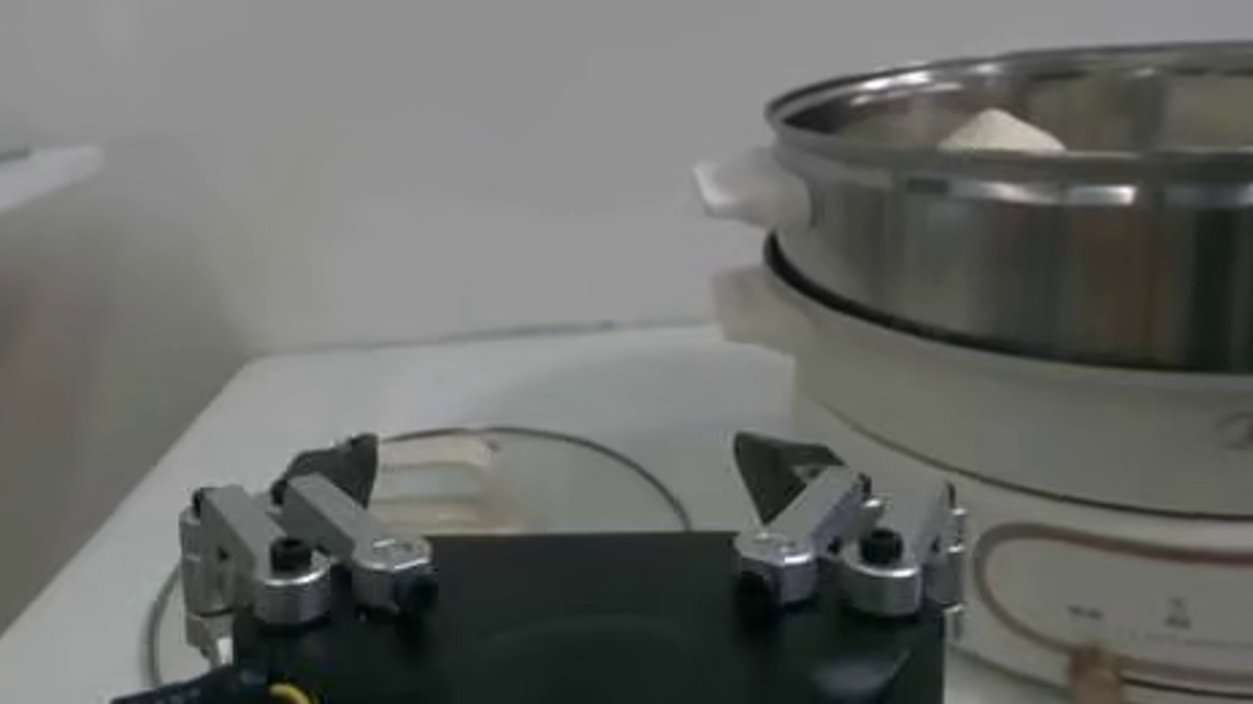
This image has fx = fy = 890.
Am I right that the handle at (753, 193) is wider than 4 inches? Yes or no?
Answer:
No
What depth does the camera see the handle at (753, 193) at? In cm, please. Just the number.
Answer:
38.9
